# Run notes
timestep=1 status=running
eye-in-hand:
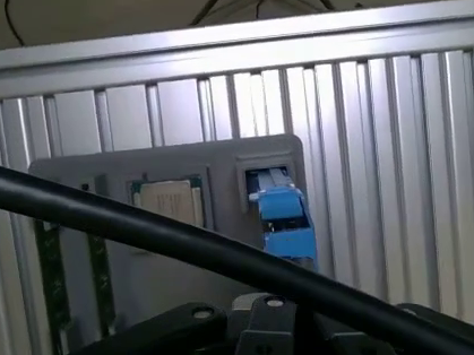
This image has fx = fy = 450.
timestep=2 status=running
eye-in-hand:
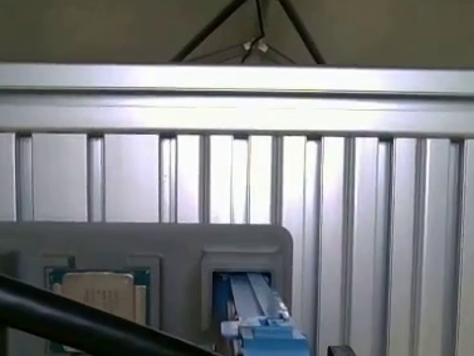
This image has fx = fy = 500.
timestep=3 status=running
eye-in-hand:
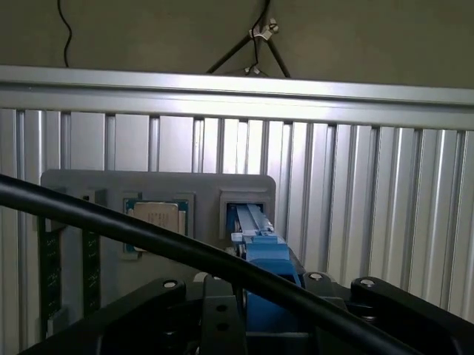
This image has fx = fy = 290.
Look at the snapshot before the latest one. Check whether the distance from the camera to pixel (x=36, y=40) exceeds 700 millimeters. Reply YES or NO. YES
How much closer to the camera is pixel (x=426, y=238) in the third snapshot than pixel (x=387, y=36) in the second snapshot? 892 millimeters
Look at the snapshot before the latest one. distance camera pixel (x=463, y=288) Approx. 276 millimeters
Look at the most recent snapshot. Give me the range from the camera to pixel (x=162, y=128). Approx. 260 millimeters
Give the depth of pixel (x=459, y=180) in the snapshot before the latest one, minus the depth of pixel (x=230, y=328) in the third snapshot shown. 204 millimeters
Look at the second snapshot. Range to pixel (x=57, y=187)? Approx. 271 millimeters
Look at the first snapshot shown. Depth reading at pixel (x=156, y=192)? Approx. 322 millimeters
